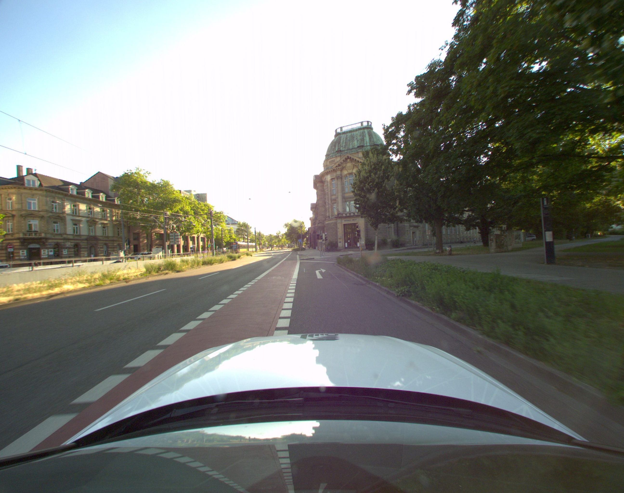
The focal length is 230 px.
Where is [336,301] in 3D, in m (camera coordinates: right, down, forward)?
(0.58, 1.57, 6.60)

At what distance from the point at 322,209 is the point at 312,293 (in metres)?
50.8

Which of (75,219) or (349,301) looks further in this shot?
(75,219)

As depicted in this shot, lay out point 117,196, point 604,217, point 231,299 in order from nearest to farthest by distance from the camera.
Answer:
point 231,299 → point 604,217 → point 117,196

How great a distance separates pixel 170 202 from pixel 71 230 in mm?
17365

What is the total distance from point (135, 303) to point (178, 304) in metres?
1.52

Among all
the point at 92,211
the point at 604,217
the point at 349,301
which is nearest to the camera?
the point at 349,301

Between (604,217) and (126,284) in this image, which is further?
(604,217)

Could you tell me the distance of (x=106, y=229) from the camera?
52.3m

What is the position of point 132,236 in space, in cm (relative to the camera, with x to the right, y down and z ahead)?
(-4910, -219, 6217)

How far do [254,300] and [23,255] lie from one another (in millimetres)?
55507

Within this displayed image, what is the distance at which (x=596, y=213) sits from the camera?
1893cm

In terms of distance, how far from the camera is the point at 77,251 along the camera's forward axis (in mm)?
45687

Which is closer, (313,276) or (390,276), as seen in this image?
(390,276)

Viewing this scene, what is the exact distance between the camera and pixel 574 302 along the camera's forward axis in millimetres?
4405

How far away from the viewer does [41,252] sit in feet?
130

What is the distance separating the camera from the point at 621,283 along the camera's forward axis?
18.9 ft

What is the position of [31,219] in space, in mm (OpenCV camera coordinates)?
(-47402, -4127, 38857)

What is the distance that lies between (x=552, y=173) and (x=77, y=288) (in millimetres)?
25541

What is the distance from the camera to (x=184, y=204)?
6421cm

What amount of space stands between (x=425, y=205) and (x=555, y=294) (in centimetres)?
1733

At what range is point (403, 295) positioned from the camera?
6.51 m

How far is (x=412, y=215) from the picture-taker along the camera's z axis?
23214mm
